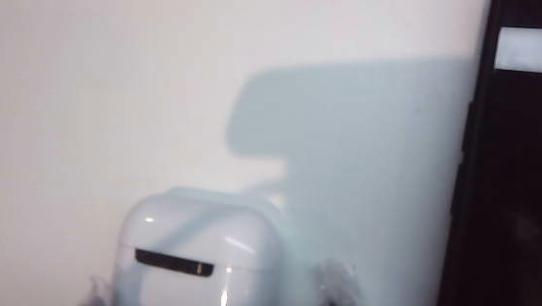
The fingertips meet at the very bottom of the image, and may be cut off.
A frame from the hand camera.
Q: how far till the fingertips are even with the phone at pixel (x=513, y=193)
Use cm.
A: 1.0 cm
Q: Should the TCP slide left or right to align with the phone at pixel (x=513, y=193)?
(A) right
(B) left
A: A
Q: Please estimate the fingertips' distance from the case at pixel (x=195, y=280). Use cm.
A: 0.9 cm
